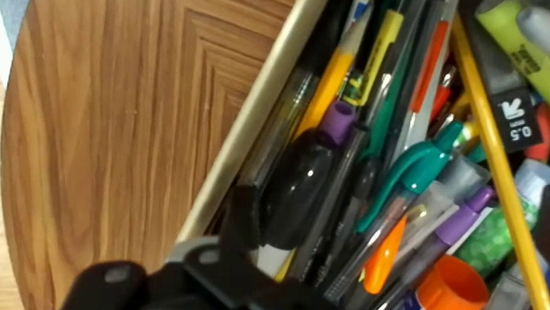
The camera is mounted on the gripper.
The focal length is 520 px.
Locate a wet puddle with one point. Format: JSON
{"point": null}
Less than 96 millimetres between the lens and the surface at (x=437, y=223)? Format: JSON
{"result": false}
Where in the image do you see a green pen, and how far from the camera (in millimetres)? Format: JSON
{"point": [425, 170], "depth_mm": 198}
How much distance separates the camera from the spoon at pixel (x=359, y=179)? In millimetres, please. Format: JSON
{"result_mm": null}
